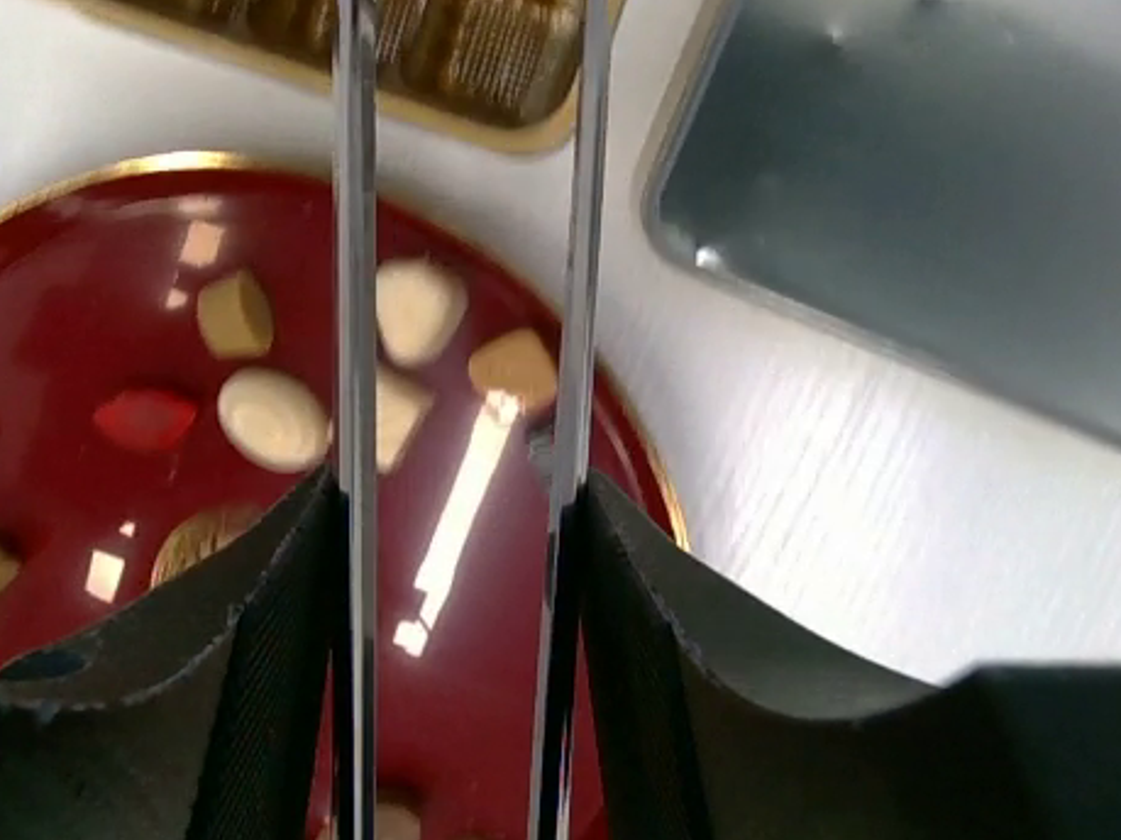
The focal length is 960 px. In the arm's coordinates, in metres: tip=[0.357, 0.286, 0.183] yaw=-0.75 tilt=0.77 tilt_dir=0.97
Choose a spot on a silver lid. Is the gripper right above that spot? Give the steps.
Silver lid: at (961, 108)
Going straight down, the gripper lands at: (530, 380)
Error right in the picture ≈ 0.125 m
Error up in the picture ≈ 0.083 m
Picture right, in the arm's axes = (cos(yaw), sin(yaw)) = (cos(-0.75), sin(-0.75)) = (0.732, -0.682)
Picture up, in the arm's axes = (-sin(yaw), cos(yaw)) = (0.682, 0.732)
Move = error right × picture right + error up × picture up = 0.125 × (0.732, -0.682) + 0.083 × (0.682, 0.732) = (0.148, -0.024) m
Goal = tip + move = (0.357, 0.286) + (0.148, -0.024) = (0.505, 0.262) m
Length of the move = √(0.148² + (-0.024)²) = 0.150 m
Lined up (within 0.02 m)? 0.150 ≥ 0.02, so no
